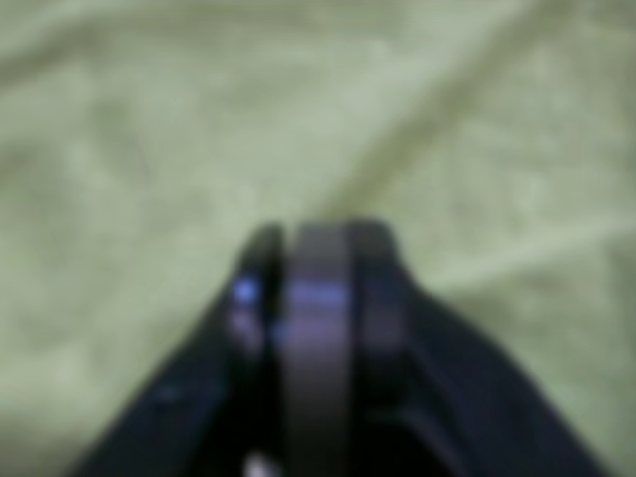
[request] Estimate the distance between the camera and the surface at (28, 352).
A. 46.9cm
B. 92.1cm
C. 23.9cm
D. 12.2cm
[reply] D
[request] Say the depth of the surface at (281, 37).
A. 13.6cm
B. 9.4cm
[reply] A
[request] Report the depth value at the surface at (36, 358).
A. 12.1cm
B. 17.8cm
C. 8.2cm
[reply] A
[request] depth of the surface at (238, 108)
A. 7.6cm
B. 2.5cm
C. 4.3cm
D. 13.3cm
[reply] D
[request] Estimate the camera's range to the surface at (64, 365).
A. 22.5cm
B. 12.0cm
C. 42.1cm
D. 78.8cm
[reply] B
